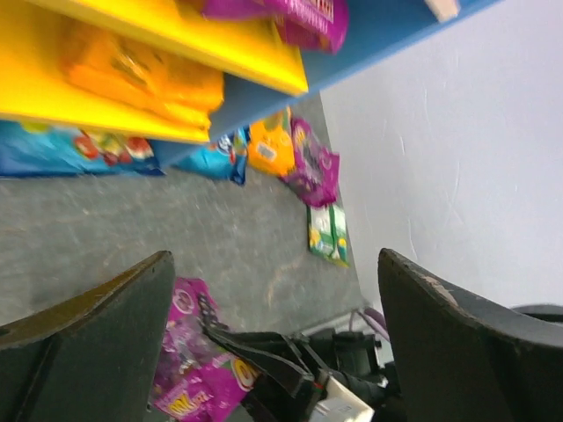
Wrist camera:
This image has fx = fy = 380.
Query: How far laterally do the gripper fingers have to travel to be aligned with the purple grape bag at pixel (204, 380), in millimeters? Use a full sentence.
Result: The lateral shift required before the jaws line up with the purple grape bag at pixel (204, 380) is 59 millimeters to the left.
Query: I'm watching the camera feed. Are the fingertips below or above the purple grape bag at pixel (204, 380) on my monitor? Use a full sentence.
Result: The fingertips appear above the purple grape bag at pixel (204, 380) in the image.
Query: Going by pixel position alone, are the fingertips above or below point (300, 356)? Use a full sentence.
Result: In the shot, the fingertips are above point (300, 356).
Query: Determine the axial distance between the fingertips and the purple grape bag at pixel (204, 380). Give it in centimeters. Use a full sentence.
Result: The along-axis distance from the fingertips to the purple grape bag at pixel (204, 380) works out to 1.1 centimeters.
